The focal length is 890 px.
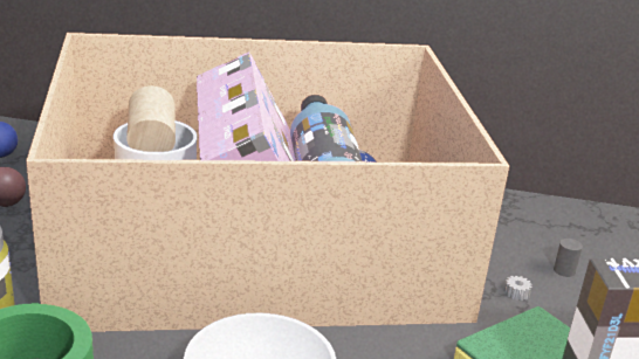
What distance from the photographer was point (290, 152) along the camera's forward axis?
91.9cm

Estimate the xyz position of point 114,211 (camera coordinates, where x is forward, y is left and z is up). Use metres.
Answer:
(0.743, 0.170, -0.026)

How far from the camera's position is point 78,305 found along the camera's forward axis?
78.3 centimetres

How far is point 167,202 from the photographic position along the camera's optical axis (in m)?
0.75

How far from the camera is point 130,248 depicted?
76.2 centimetres

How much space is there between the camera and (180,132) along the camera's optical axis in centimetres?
94.1

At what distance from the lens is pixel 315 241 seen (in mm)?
783

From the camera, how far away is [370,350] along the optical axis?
803 millimetres

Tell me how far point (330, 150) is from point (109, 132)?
12.24 inches

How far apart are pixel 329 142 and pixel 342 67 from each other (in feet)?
0.64

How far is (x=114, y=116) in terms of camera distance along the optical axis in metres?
1.02

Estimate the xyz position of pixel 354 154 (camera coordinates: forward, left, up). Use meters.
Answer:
(0.851, -0.033, 0.023)

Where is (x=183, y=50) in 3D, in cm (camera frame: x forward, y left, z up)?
(99.3, 15.0, 14.1)

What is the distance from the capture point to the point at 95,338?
789mm
